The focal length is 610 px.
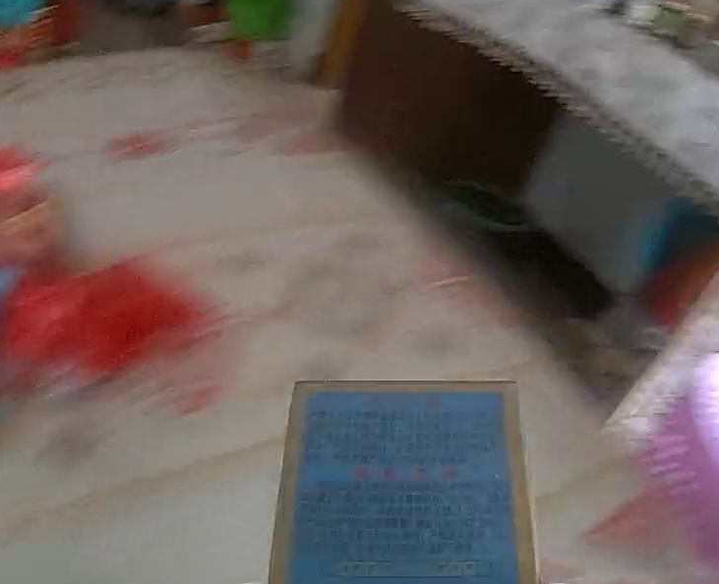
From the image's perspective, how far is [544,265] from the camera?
1884 millimetres

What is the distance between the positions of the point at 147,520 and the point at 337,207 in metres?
0.254

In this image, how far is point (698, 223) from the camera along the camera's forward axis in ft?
3.984

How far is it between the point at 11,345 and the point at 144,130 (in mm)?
265

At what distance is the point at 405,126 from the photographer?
1.565m

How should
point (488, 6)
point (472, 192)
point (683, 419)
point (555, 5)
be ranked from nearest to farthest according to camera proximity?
point (683, 419), point (555, 5), point (488, 6), point (472, 192)

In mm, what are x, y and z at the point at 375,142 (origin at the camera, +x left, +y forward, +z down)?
(-39, 1686, -430)

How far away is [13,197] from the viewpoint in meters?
0.337

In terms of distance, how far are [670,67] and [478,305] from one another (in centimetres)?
81.5

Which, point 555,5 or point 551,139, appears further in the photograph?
point 551,139

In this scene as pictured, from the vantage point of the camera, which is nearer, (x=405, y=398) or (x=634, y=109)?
(x=405, y=398)

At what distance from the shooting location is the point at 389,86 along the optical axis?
1.580 m

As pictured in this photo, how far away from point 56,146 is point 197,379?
26.5cm

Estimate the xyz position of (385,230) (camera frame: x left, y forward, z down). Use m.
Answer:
(-0.016, 0.396, -0.041)

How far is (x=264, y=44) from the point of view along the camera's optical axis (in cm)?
290.9

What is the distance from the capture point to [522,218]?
1.613 metres

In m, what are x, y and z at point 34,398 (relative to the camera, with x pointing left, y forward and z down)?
(0.142, 0.235, 0.039)

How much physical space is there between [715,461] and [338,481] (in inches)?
9.12

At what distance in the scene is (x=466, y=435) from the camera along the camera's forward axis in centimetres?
12.7

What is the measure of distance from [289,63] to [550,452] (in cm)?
306.8

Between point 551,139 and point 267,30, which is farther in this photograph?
point 267,30

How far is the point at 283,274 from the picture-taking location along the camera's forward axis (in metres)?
0.335

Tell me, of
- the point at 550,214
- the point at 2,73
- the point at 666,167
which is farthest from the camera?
the point at 550,214
